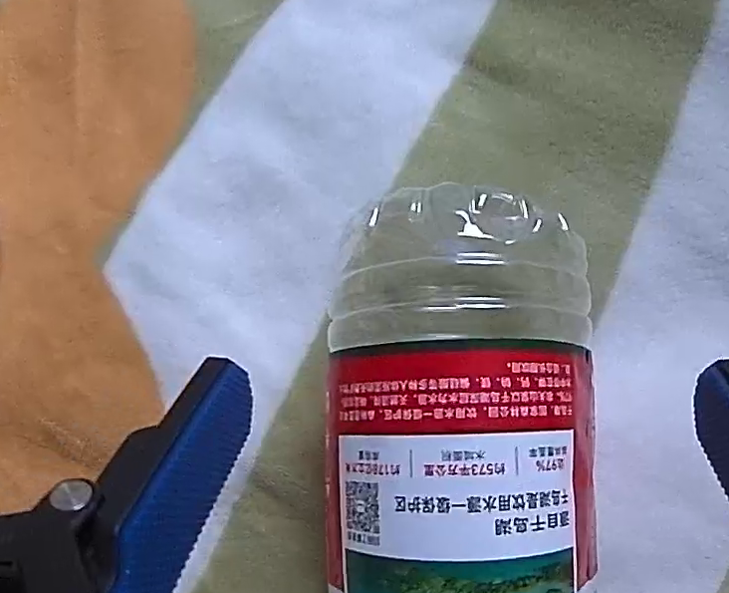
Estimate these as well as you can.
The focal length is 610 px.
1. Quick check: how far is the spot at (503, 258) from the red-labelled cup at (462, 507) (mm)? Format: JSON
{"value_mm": 52}
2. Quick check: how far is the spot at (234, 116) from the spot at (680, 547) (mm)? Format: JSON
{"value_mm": 186}
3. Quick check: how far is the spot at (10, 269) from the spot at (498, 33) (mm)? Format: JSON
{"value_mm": 179}
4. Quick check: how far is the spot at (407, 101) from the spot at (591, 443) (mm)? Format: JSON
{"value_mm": 111}
